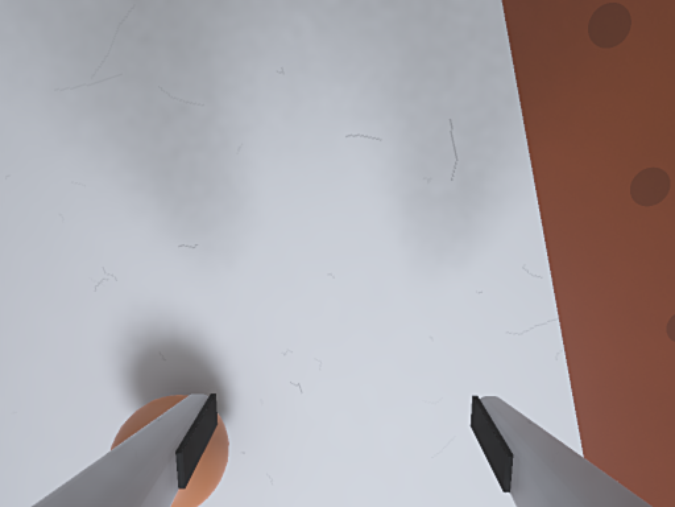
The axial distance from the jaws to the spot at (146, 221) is 0.049 metres.
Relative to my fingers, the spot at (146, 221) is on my left.
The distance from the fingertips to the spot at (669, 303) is 0.124 metres.
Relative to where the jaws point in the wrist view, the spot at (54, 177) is 0.060 metres up.
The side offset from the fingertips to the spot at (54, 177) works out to 0.103 metres to the left.
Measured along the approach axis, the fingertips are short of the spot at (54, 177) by 0.049 metres.
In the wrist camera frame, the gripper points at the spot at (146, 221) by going up.
